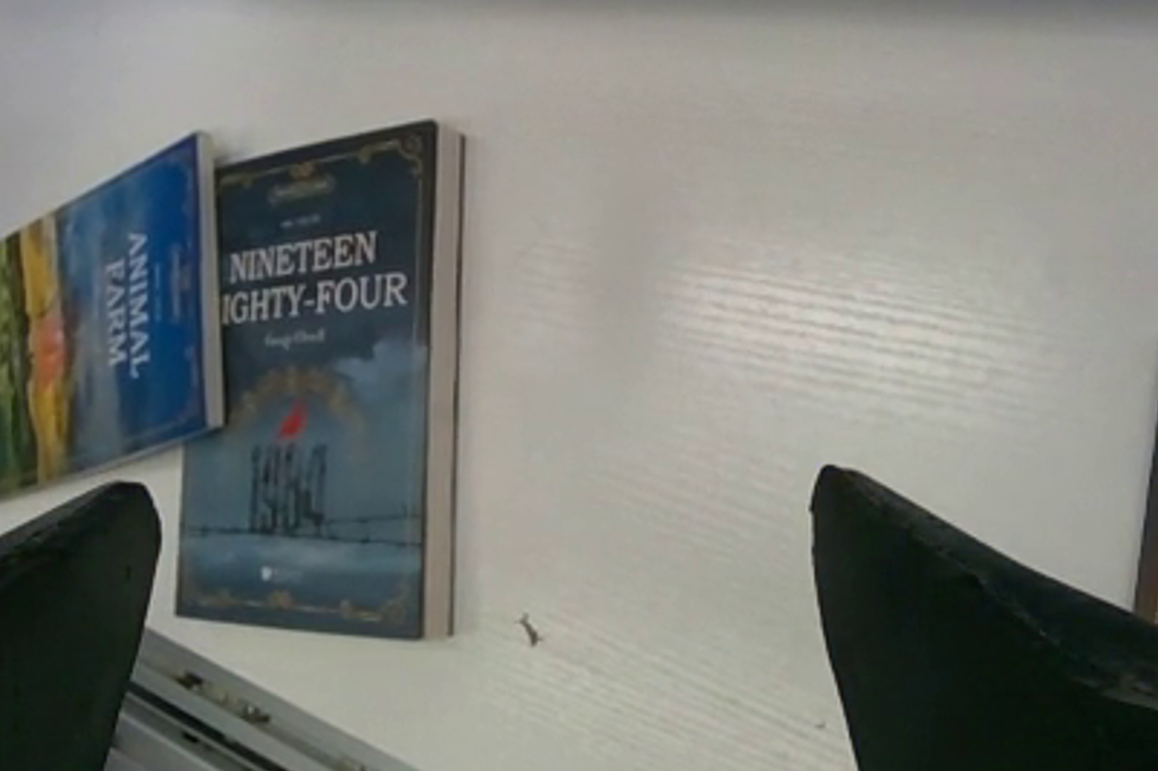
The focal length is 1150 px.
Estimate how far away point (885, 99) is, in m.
0.391
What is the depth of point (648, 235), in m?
0.430
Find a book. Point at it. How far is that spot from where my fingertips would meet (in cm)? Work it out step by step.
Where the fingertips would meet: pixel (479, 503), depth ≈ 14.9 cm
Book: pixel (319, 503), depth ≈ 47.3 cm
Ahead = object depth - fingertip depth = 47.3 - 14.9 = 32.4 cm
Right of the fingertips ≈ -7.8 cm
Down from the fingertips ≈ 4.2 cm
Straight-line distance = √(ahead² + right² + down²) = √(32.4² + (-7.8)² + 4.2²) = 33.6 cm
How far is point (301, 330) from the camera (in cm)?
49.0
